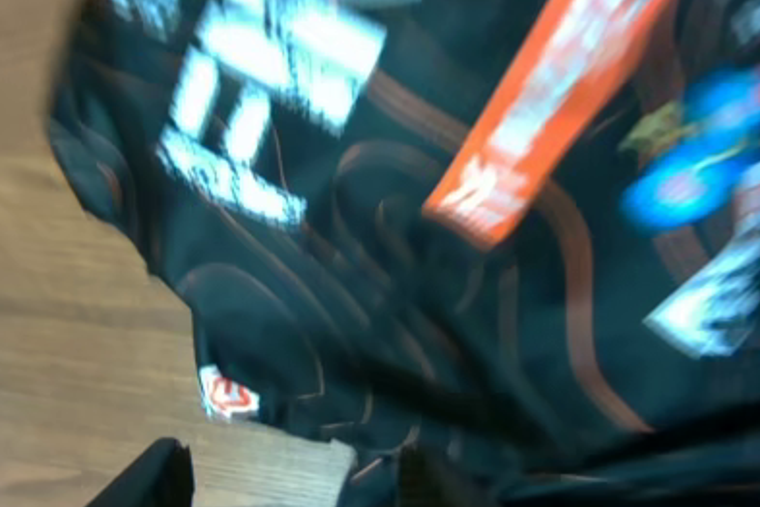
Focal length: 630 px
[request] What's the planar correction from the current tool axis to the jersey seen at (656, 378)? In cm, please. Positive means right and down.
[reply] [11.4, 4.9]
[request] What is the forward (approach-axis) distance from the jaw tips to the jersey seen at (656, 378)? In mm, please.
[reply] 90
